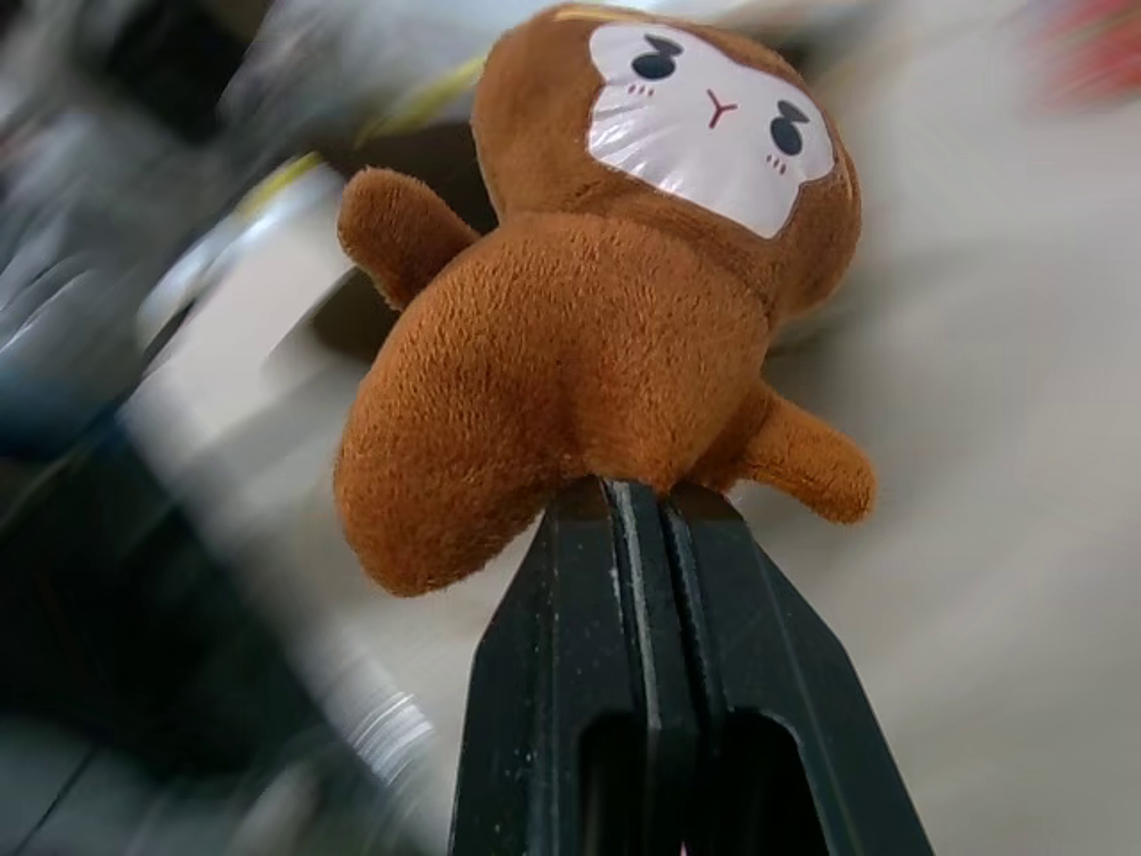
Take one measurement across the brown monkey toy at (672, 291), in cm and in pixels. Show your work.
Real span ≈ 9.1 cm
Edge pixels: (394, 305), (837, 283)
Apparent span = sqrt((837 - 394)^2 + (305 - 283)^2) = 444 px
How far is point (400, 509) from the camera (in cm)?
9.7
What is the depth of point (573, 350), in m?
0.098
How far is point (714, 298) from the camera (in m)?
0.106
